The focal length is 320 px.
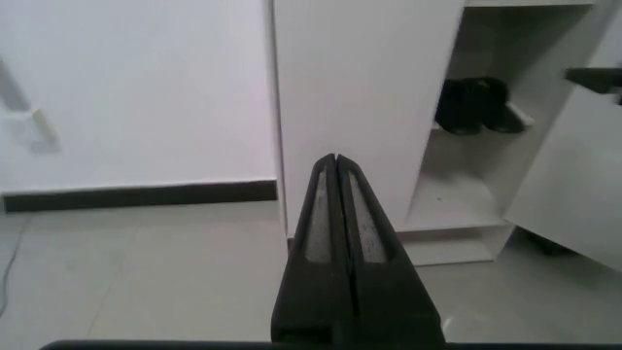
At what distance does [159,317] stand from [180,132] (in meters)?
0.380

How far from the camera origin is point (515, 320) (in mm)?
615

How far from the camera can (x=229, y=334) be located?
0.578 m

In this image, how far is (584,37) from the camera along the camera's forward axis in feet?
1.440

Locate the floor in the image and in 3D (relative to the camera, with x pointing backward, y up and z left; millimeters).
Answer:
(146,282), at (-655, -218, 336)

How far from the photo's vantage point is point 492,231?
27.12 inches

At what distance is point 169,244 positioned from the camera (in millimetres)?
721

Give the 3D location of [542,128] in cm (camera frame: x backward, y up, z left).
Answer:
(-50.9, 8.0, -38.5)

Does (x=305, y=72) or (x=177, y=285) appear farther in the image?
(x=177, y=285)

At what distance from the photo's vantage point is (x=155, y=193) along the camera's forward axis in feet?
2.528

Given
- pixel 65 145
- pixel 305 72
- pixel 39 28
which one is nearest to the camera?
pixel 305 72

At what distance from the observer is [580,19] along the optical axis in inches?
17.76

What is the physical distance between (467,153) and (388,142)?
1.273 feet

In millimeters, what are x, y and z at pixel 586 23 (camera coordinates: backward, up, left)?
(-439, 217, -394)

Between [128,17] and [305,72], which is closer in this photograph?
[305,72]

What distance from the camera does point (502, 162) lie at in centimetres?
62.8

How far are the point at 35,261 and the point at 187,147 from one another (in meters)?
0.413

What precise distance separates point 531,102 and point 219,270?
26.87 inches
